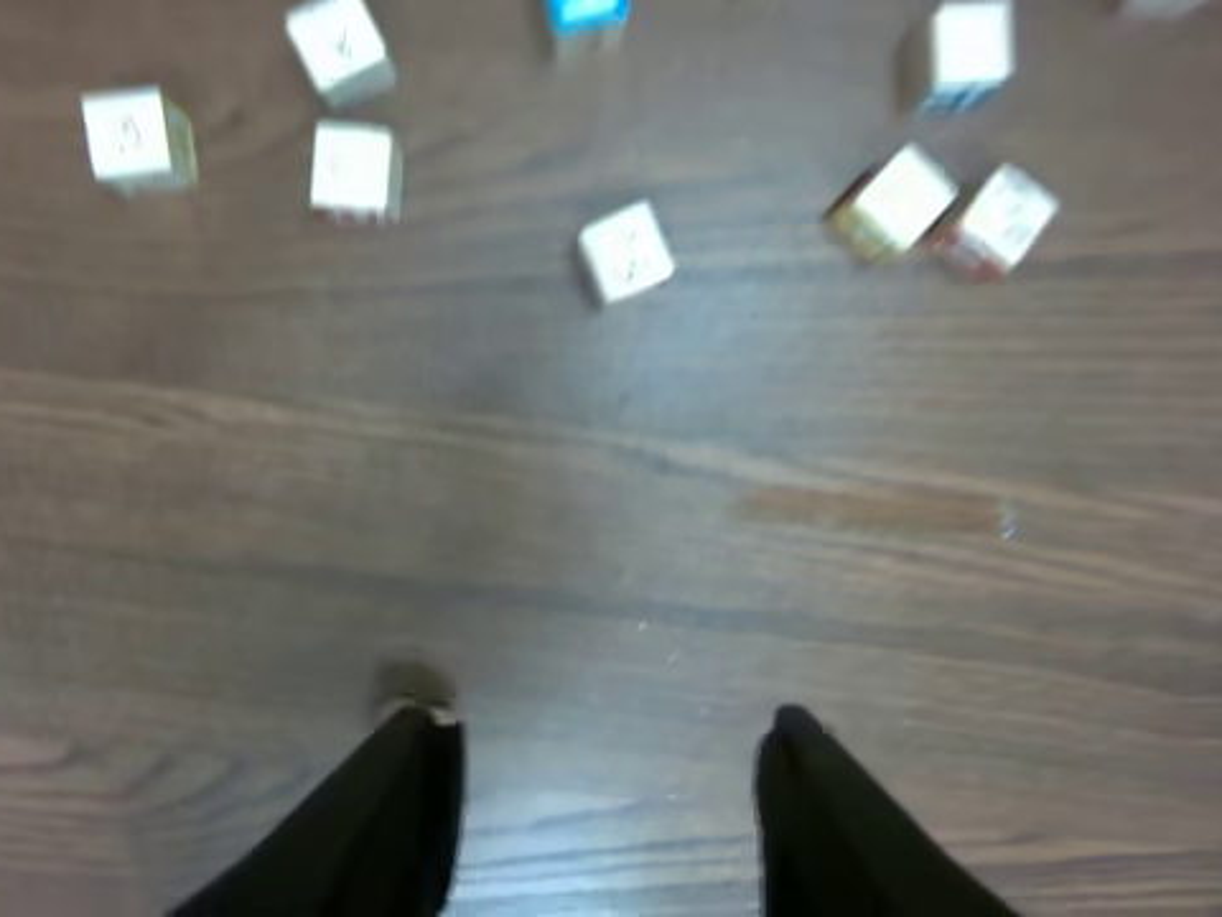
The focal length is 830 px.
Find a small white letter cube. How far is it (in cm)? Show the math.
Pixel: (619, 240)
Endpoints: (609, 214), (640, 292)
Size in pixels = √((640 - 609)² + (292 - 214)²) = 84 px
Real size ≈ 3.3 cm
Distance = focal length · real size / size in pixels = 830 · 3.3 / 84 = 32.6 cm
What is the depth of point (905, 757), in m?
0.38
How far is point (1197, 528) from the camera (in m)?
0.38
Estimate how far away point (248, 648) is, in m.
0.36
